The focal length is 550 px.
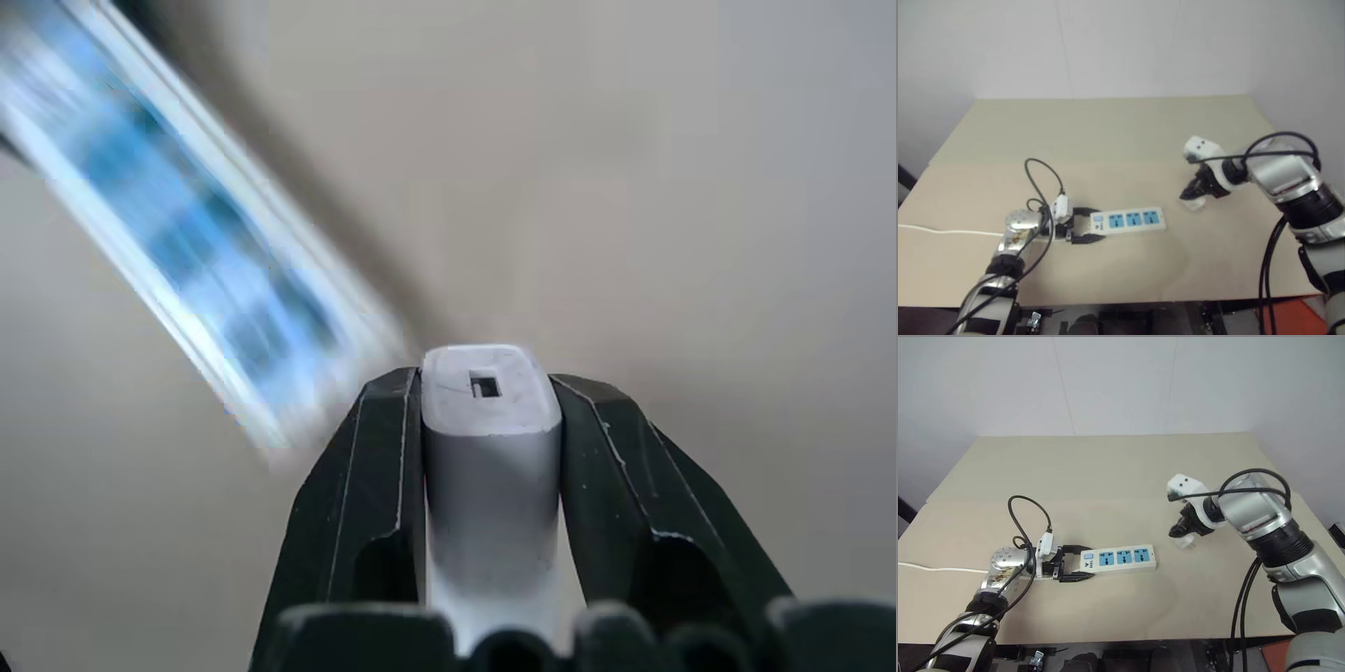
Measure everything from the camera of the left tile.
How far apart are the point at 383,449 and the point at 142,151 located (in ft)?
0.50

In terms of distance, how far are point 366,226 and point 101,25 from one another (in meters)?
0.11

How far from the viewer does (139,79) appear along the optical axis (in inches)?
6.91

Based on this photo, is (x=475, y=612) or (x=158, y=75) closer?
(x=475, y=612)

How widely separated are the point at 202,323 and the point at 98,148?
0.07m

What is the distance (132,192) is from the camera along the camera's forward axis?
172 millimetres

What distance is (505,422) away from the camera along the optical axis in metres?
0.08

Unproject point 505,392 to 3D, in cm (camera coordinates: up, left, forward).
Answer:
(-0.9, -1.1, 9.1)

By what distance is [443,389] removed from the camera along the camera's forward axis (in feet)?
0.30

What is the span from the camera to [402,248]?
19.0 centimetres

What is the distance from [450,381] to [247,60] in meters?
0.16

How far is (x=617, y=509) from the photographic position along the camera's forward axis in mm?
66

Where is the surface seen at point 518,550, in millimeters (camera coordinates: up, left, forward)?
(-35, -13, 89)

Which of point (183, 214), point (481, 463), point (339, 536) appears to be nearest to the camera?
point (339, 536)

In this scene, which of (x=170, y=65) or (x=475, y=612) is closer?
(x=475, y=612)

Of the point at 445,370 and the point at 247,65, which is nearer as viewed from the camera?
the point at 445,370

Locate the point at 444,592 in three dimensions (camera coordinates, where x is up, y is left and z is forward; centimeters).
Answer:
(-4.4, -0.1, 9.3)

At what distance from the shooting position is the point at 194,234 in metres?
0.17

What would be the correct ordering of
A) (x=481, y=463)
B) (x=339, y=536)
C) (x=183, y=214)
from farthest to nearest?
(x=183, y=214)
(x=481, y=463)
(x=339, y=536)

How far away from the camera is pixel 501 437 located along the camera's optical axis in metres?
0.08

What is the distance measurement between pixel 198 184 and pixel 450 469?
0.14 meters

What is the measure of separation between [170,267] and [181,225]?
14 mm

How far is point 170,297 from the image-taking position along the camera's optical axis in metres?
0.17
